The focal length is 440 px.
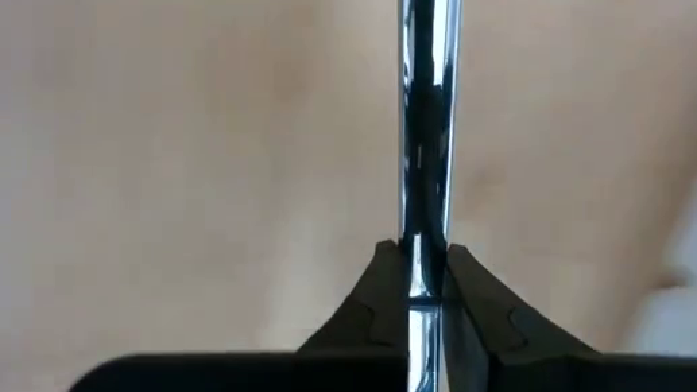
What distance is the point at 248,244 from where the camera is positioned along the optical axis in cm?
16.0

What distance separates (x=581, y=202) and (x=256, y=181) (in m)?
0.128

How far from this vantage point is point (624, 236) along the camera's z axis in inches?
7.05

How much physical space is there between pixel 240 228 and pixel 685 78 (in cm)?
17.8

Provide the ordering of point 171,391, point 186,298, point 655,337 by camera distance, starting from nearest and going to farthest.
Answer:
point 171,391 → point 186,298 → point 655,337

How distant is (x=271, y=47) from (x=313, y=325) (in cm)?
10.5

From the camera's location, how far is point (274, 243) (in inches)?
6.35

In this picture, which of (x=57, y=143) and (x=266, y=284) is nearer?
(x=57, y=143)

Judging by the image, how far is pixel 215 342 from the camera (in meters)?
0.172

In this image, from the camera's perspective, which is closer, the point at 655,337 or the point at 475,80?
the point at 475,80

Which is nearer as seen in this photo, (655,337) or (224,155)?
(224,155)

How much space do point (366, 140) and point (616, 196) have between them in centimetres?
10.8

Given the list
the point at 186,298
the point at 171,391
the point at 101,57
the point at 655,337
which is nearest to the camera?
the point at 171,391

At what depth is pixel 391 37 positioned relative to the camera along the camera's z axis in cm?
14.2

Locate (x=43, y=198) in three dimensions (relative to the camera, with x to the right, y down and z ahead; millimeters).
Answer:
(-98, 1, 147)

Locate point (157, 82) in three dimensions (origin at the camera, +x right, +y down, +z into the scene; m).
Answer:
(-0.059, -0.035, 0.139)

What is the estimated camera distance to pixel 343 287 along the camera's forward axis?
0.171 m

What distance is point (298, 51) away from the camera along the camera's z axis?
0.140 m

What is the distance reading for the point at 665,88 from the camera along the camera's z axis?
159 millimetres

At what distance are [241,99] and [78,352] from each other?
0.112m

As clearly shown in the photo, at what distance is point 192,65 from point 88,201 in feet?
0.187

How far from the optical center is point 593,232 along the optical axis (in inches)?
6.95

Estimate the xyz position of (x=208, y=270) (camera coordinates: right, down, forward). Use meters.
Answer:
(-0.050, 0.027, 0.162)
